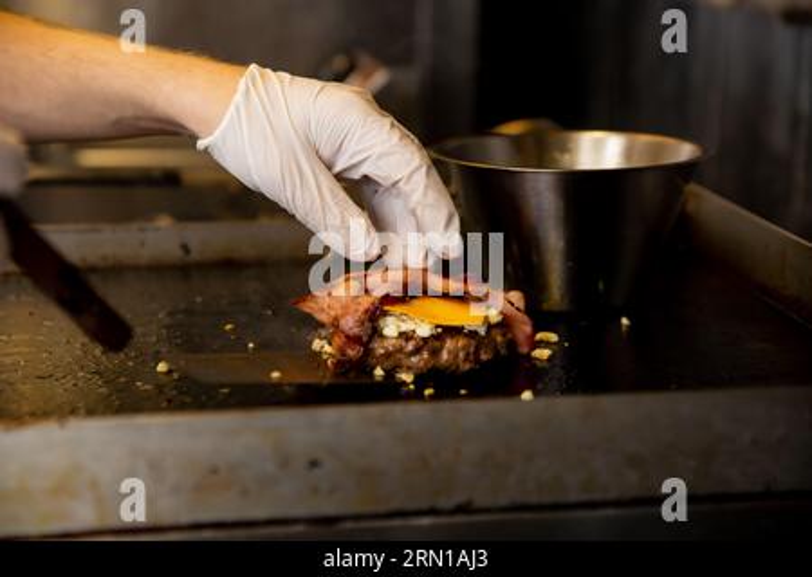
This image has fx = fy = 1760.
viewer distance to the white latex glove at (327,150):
105 centimeters
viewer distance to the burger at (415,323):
101 centimeters
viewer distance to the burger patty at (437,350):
100 centimeters
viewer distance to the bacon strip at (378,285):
102 centimeters
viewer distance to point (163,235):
124 centimeters
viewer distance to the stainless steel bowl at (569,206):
109 centimeters
